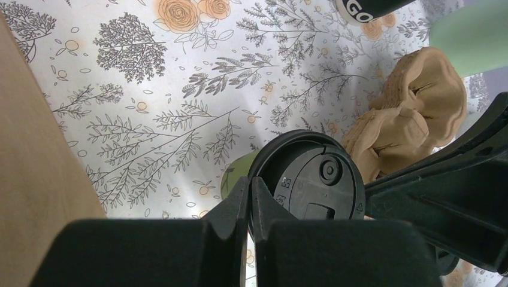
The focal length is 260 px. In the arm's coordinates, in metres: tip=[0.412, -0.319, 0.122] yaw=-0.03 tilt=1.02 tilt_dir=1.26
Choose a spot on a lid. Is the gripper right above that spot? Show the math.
Lid: at (307, 170)
Where the gripper would land: (205, 173)
Gap right in the image: about 0.031 m
Gap up in the image: about 0.004 m
Image right, in the arm's axes = (cos(yaw), sin(yaw)) = (cos(-0.03), sin(-0.03)) = (1.000, -0.030)
Image up, in the arm's axes = (-sin(yaw), cos(yaw)) = (0.030, 1.000)
Move = gap right * image right + gap up * image up = 0.031 * (1.000, -0.030) + 0.004 * (0.030, 1.000) = (0.031, 0.003) m
Goal = tip + move = (0.412, -0.319) + (0.031, 0.003) = (0.443, -0.316) m
Distance to move = sqrt(0.031^2 + 0.003^2) = 0.031 m
Lined up (within 0.02 m)? 0.031 >= 0.02, so no
